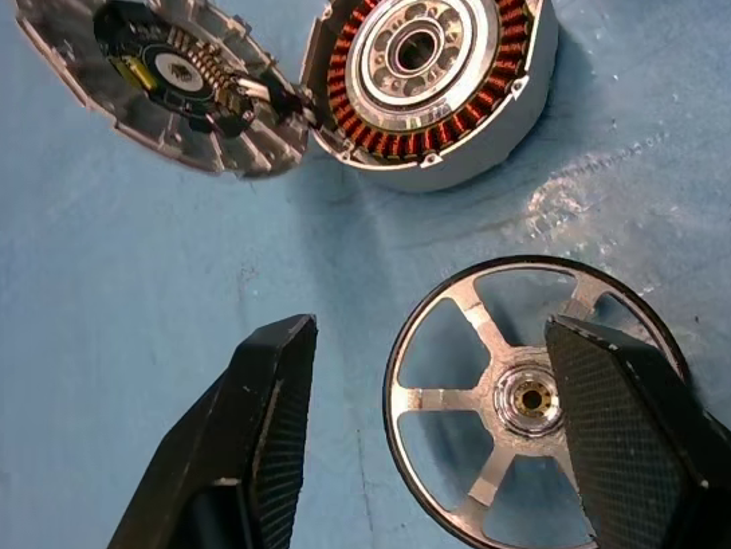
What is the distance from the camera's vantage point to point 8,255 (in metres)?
0.358

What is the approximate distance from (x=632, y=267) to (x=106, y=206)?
0.280m

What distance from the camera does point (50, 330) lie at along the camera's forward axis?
1.031 ft

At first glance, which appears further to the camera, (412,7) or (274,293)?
(274,293)

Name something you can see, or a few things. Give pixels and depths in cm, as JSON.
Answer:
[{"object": "lid", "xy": [158, 81], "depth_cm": 16.0}]

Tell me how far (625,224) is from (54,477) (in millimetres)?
306

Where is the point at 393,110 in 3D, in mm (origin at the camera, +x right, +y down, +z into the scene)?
(10, -57, 183)

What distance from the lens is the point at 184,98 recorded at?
0.539ft

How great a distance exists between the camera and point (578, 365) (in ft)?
0.301

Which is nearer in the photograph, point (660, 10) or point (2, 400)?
point (660, 10)

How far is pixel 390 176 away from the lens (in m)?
0.179

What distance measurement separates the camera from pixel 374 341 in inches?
7.82

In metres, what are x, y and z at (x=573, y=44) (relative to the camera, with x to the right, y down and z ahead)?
(0.073, -0.081, 0.181)

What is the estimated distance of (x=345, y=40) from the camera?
0.663 ft

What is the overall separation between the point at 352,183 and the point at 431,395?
10.2cm

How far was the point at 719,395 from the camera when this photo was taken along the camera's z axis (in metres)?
0.139

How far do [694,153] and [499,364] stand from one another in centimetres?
8.8
